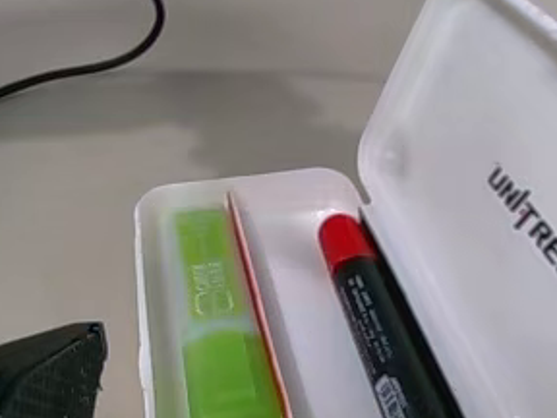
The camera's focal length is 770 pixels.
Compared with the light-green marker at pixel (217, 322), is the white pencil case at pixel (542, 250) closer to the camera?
yep
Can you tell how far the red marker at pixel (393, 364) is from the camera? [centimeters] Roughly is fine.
22 cm
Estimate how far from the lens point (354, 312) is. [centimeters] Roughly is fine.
24 cm
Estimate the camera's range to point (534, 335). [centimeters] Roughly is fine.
20 cm
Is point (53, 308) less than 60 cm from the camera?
yep
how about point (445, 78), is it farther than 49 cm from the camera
nope
